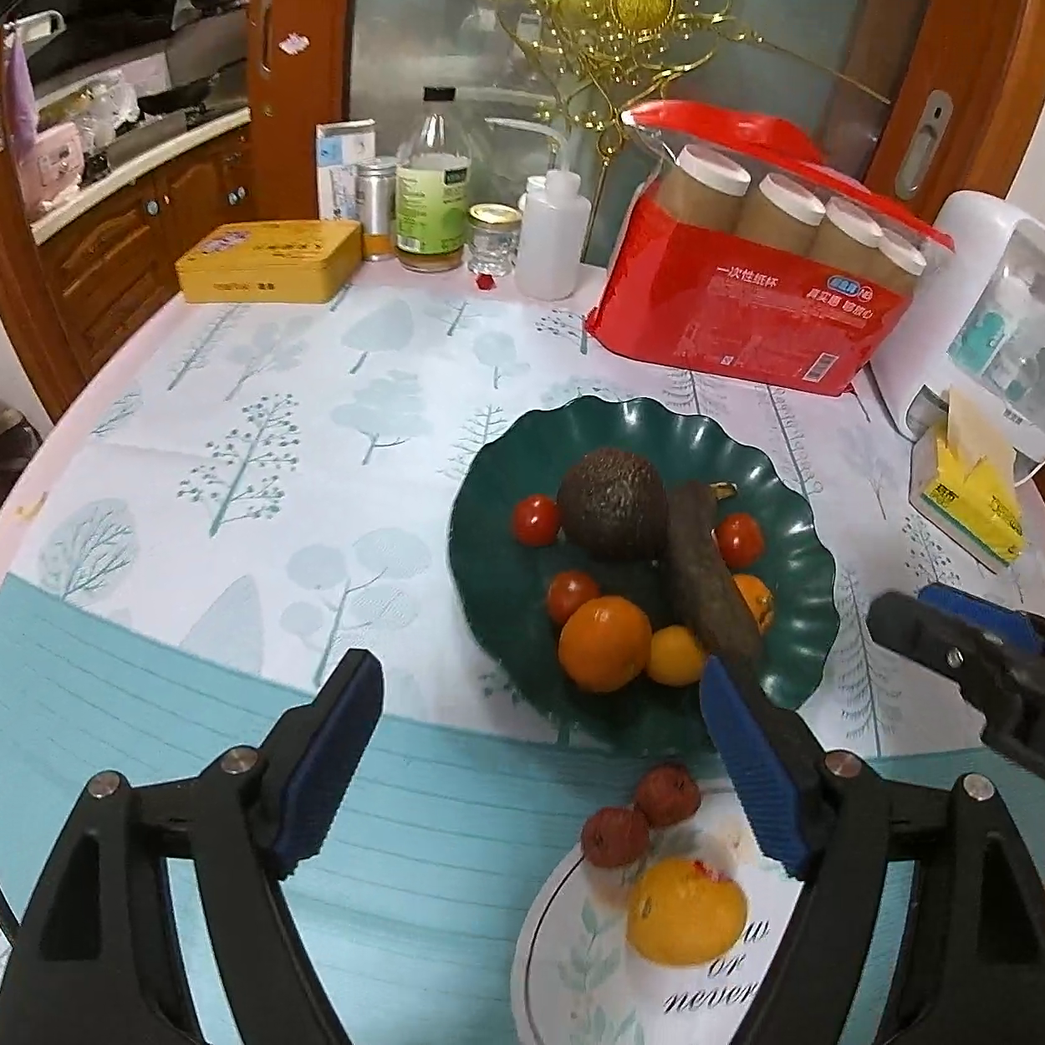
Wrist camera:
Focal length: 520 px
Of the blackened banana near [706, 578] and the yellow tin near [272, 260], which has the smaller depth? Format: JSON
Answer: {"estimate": "blackened banana"}
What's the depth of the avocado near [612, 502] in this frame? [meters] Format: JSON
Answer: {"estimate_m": 0.258}
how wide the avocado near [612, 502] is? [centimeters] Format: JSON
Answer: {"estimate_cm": 5.8}
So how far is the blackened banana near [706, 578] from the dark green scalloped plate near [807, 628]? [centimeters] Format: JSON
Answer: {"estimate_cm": 9.3}
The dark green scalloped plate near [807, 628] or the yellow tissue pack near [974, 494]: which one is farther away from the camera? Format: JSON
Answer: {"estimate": "yellow tissue pack"}
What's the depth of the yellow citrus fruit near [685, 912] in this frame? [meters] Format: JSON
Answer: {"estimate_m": 0.159}
